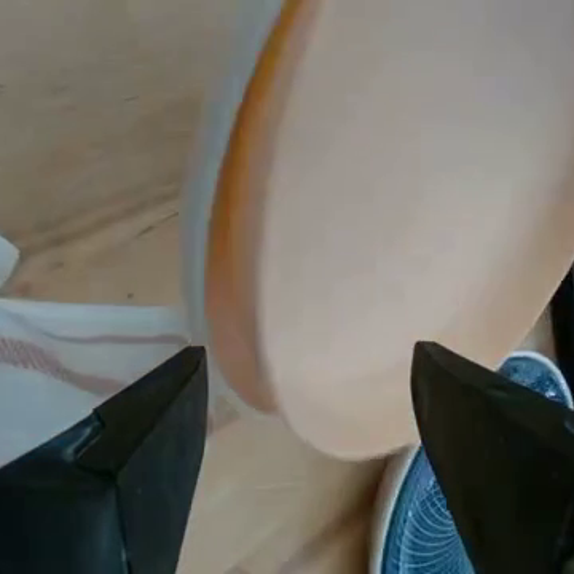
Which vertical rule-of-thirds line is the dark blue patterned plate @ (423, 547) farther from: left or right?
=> left
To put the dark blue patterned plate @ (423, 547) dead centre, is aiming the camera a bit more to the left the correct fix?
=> no
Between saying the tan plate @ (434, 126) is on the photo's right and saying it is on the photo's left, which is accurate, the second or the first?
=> the first
